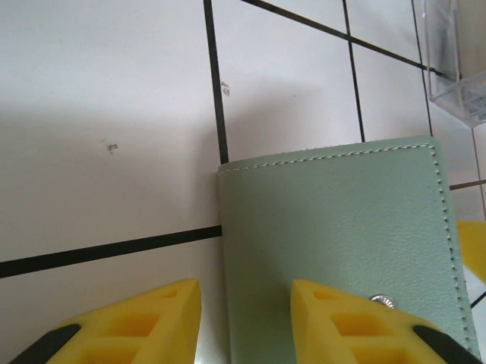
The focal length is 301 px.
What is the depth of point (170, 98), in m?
0.107
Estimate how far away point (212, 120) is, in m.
0.117
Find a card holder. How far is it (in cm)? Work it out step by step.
Position in the image: (334, 227)
Endpoints: (224, 265), (459, 246)
Span in pixels = √((459 − 224)² + (265 − 246)²) = 236 px
True span ≈ 7.5 cm
Distance = focal length × true span / span in pixels = 301 × 7.5 / 236 = 9.6 cm
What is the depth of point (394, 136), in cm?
20.1
